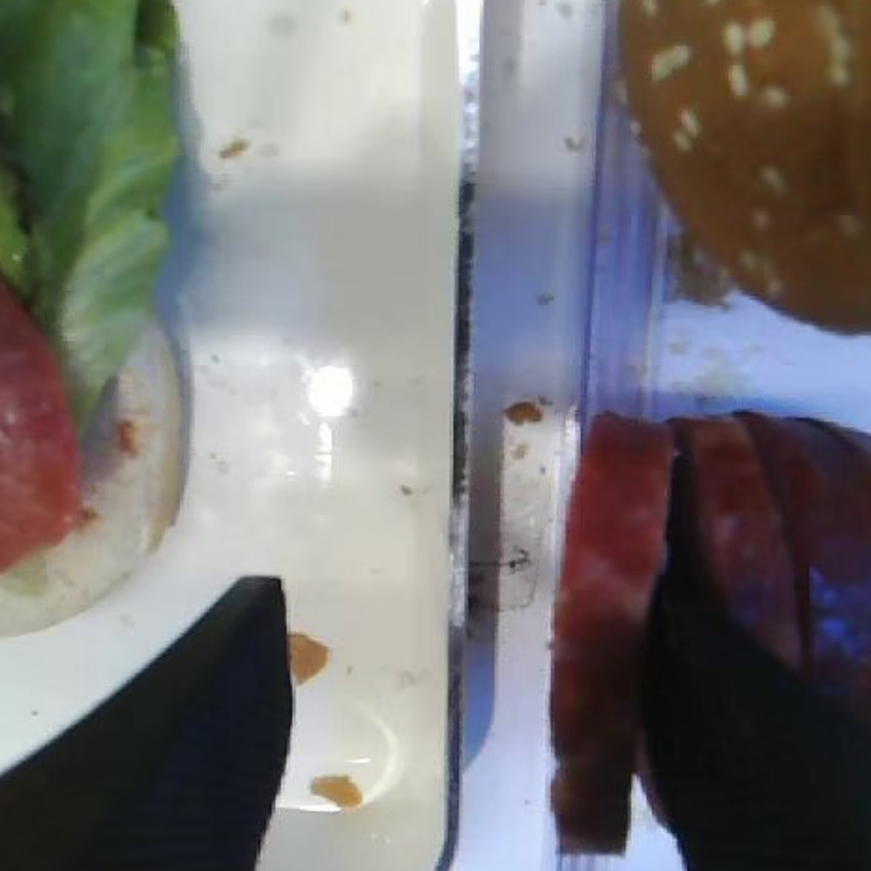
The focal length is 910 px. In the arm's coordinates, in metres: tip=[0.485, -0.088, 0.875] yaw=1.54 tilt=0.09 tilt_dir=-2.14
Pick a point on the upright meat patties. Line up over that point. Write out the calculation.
Upright meat patties: pixel (613, 615)
Going straight down, the gripper lands at: (490, 468)
Offset right in the image ≈ 0.018 m
Offset up in the image ≈ 0.009 m (measured in the arm's xy plane; from this camera angle, the point appears below the landing spot)
Image right, in the arm's axes = (cos(yaw), sin(yaw)) = (cos(1.54), sin(1.54)) = (0.031, 1.000)
Image up, in the arm's axes = (-sin(yaw), cos(yaw)) = (-1.000, 0.031)
Move = offset right · image right + offset up · image up = 0.018 · (0.031, 1.000) + 0.009 · (-1.000, 0.031) = (-0.008, 0.018) m
Goal = tip + move = (0.485, -0.088) + (-0.008, 0.018) = (0.477, -0.070) m
Length of the move = √((-0.008)² + 0.018²) = 0.01970 m
Lined up before moving (within 0.02 m)? 0.01970 < 0.02, so yes
